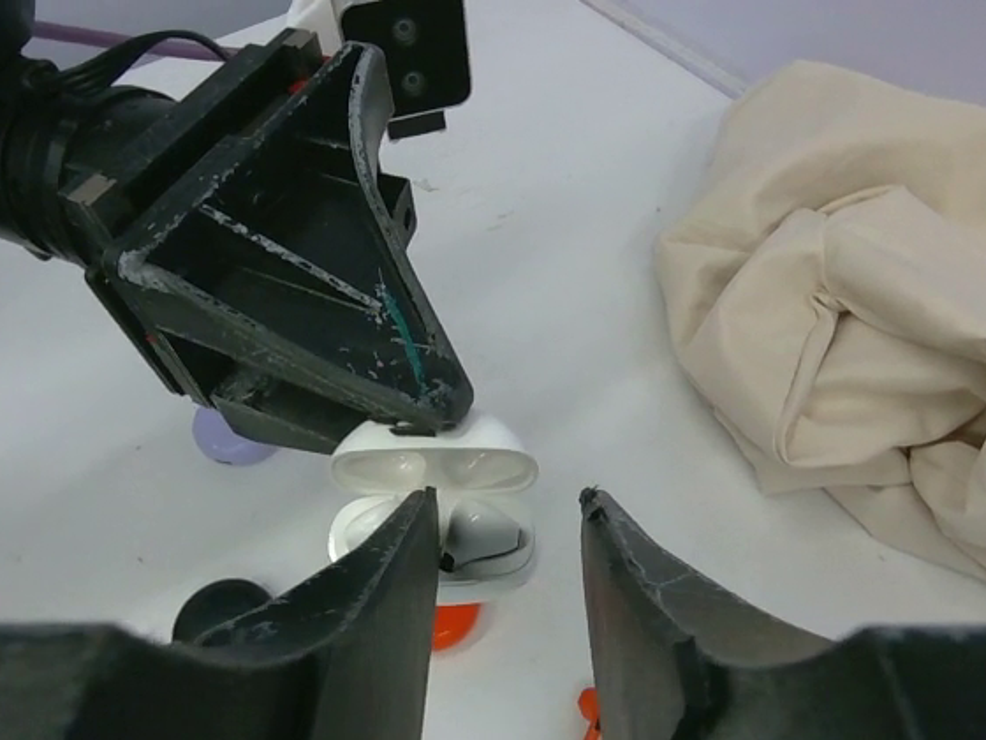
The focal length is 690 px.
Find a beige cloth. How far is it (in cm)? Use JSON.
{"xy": [874, 272], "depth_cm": 33.2}
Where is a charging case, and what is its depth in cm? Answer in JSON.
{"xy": [478, 466], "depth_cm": 15.3}
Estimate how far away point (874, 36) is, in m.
0.458
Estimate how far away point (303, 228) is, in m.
0.171
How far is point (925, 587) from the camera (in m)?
0.357
